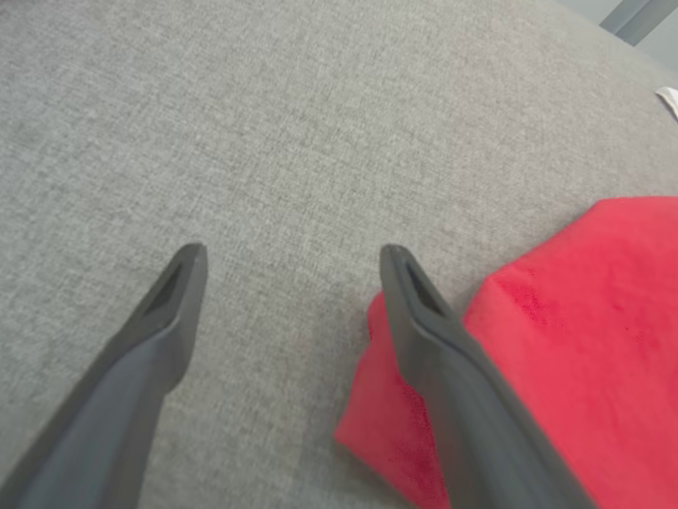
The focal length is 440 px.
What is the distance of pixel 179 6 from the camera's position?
14.7 centimetres

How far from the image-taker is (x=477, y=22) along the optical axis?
0.742 ft

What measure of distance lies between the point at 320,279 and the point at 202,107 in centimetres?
6.5

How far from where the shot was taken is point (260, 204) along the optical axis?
0.404 feet

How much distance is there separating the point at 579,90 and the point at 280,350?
0.21 m

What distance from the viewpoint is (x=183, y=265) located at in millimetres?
92

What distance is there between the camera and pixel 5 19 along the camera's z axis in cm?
11.7

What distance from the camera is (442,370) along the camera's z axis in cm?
8.1

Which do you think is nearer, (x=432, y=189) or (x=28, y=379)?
(x=28, y=379)

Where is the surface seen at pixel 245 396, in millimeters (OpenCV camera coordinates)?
(-22, 33, 102)

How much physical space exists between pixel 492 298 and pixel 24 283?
0.13m

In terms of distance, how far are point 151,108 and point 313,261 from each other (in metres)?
0.07

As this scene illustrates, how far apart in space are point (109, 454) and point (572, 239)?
0.16 meters

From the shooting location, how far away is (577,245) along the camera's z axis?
16.6cm

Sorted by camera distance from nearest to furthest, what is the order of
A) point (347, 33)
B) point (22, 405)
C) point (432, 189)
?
point (22, 405), point (432, 189), point (347, 33)

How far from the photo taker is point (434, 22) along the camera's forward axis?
0.684 ft

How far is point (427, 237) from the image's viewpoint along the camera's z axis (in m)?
0.14

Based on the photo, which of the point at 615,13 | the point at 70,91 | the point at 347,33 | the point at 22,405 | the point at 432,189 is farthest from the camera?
the point at 615,13

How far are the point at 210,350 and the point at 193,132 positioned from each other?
2.55 inches

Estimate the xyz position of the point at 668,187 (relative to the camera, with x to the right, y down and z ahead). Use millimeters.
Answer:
(152, -31, 216)

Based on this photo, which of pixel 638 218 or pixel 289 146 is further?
pixel 638 218

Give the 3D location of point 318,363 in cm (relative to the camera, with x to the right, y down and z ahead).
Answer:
(-0.5, 2.8, 11.1)

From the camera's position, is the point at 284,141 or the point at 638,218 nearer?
the point at 284,141
